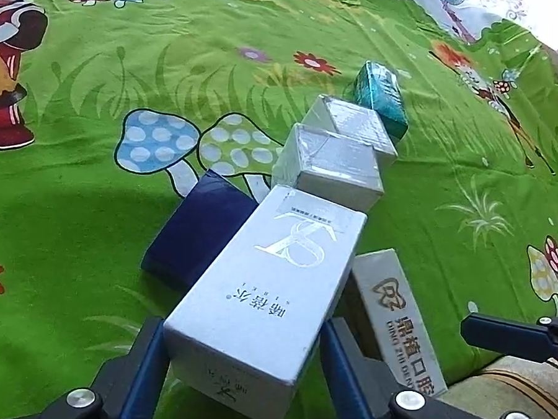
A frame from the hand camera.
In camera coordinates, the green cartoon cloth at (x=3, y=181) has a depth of 15.3 cm.
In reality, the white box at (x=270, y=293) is 4.0 cm wide.
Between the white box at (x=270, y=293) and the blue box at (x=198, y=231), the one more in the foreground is the white box.
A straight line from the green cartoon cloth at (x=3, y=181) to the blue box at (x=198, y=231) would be 9.8 cm long.
